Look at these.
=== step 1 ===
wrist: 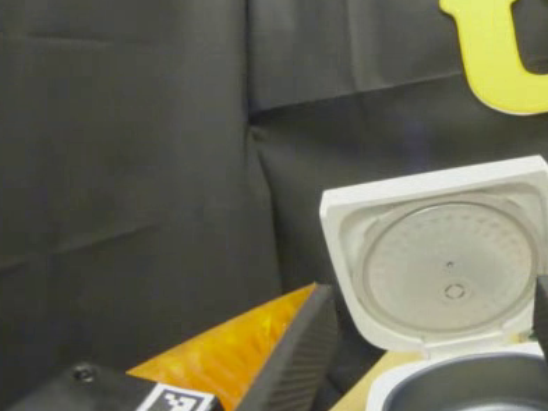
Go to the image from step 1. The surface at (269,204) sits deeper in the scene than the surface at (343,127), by 18.1 centimeters.
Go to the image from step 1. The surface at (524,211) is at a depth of 41.4 centimeters.
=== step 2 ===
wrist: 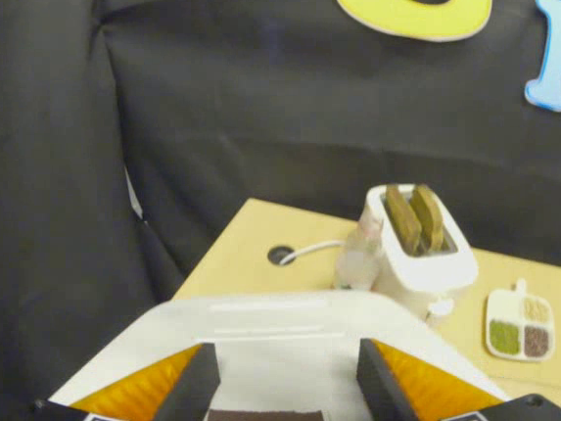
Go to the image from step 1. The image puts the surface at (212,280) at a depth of 102.4 centimeters.
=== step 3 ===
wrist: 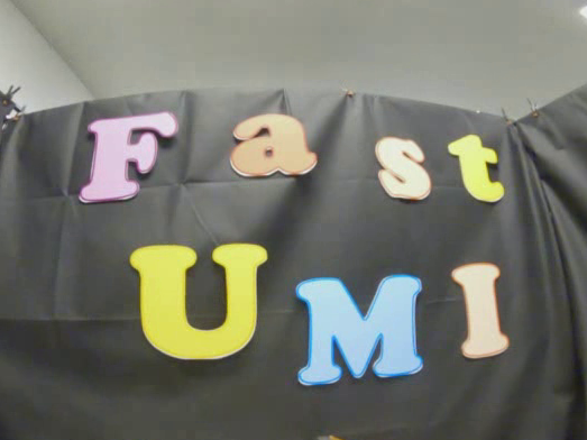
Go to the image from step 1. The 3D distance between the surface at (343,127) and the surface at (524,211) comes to 64.8 centimeters.
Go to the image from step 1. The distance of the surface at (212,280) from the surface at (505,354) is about 68.1 centimeters.
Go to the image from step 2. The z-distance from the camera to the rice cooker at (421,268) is 38.6 centimeters.
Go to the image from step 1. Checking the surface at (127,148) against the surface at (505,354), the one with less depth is the surface at (505,354).
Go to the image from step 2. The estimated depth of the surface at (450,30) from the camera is 42.5 centimeters.
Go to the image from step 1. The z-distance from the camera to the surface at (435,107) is 88.7 centimeters.
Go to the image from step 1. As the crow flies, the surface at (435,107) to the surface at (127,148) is 66.1 centimeters.
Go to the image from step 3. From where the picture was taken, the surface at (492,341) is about 93.1 centimeters away.
